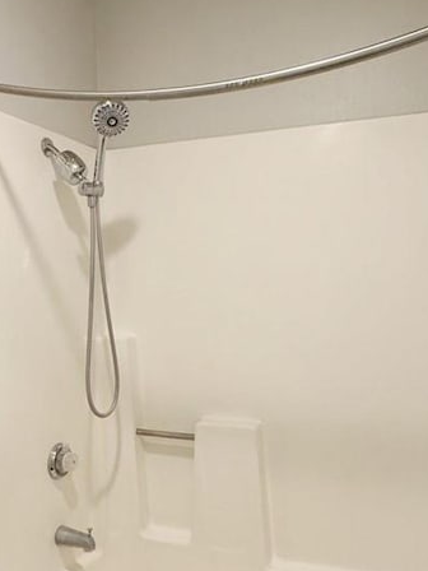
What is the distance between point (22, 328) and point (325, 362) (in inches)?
37.8

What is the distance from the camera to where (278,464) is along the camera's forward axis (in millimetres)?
1925

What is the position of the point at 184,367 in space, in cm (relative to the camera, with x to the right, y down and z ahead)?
(-11, 30, 205)

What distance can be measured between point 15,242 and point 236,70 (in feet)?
3.15

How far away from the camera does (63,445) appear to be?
1804mm

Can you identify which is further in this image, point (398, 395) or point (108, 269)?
point (108, 269)

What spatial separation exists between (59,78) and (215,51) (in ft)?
1.80

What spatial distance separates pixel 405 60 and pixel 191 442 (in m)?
1.43

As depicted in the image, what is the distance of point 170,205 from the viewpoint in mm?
2072

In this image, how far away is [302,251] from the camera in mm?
1907

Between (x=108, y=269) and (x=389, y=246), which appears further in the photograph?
(x=108, y=269)

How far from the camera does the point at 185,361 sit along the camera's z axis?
80.5 inches

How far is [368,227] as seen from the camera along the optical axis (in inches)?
72.5

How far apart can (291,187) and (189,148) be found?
40 centimetres

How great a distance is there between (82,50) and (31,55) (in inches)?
12.8

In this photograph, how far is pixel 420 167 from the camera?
1794 mm

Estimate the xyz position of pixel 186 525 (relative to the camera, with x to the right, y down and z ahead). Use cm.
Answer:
(-10, 87, 203)

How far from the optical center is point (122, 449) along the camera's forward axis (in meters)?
2.07

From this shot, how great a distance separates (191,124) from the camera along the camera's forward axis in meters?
2.09

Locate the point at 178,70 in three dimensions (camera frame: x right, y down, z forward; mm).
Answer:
(-127, -760, 2104)
